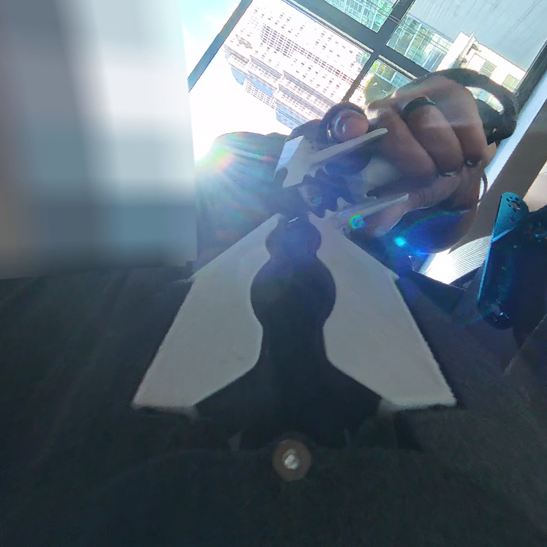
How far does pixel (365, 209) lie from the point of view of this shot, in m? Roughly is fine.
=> 0.17 meters
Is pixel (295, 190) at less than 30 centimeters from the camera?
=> yes
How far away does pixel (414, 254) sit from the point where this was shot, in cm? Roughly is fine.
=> 25 centimeters
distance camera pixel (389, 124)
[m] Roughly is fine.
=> 0.17 meters
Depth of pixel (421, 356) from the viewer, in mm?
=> 72 millimeters
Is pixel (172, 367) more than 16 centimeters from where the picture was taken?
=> no
